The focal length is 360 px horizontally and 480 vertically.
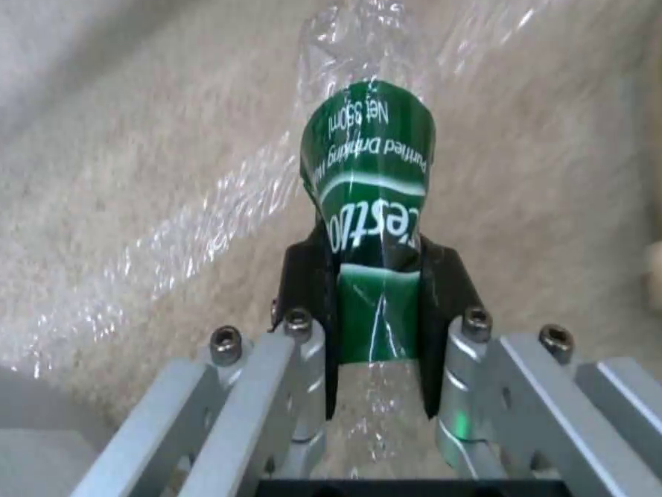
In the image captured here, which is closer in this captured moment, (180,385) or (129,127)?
(180,385)

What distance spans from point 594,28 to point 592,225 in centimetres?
10.7

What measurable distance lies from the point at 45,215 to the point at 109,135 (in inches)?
2.92

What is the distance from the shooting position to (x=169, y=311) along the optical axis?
0.254m

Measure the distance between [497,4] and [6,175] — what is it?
0.439m

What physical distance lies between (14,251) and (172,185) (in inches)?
5.97

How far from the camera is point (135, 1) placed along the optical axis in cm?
36.1

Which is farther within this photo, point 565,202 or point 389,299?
point 565,202

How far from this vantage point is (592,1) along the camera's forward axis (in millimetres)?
241

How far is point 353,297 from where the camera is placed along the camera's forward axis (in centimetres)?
10.8

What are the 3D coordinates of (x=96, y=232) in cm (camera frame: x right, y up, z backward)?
(-19.0, 0.9, -29.2)

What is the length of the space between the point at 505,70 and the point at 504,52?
11 mm

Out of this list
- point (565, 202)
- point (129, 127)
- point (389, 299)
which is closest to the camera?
point (389, 299)

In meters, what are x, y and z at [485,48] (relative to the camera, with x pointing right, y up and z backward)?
(0.108, 0.105, -0.251)

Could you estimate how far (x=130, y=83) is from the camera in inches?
13.09

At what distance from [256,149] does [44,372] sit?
19.8 centimetres

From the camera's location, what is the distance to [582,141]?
0.713 feet

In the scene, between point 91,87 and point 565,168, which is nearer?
point 565,168

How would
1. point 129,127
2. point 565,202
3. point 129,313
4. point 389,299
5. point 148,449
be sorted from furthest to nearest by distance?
point 129,127 → point 129,313 → point 565,202 → point 389,299 → point 148,449

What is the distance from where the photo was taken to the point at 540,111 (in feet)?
0.751

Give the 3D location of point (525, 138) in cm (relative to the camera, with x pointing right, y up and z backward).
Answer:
(12.3, 5.2, -22.7)

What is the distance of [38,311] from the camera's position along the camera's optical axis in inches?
11.11

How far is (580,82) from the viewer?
22.8cm
